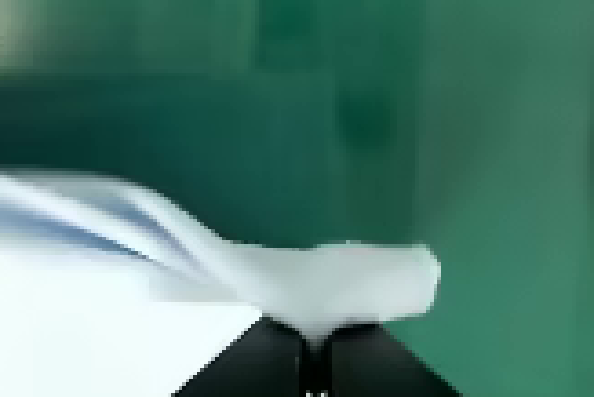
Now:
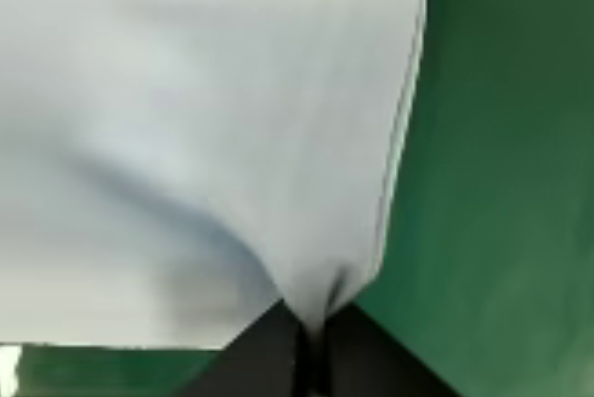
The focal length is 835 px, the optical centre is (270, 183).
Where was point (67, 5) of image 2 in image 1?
out of view
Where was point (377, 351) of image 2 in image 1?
on the gripper
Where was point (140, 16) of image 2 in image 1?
out of view
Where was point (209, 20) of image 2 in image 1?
out of view
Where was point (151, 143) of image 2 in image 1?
out of view
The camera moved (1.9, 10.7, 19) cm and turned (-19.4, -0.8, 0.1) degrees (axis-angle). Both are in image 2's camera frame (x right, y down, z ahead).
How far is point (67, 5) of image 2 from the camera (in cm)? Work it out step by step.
Same point in image 1: out of view, so can't triangulate
Depth ≈ 23.5 cm
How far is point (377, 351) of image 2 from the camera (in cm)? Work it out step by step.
Same point in image 1: it moves with the camera, so can't triangulate
Depth ≈ 13.2 cm
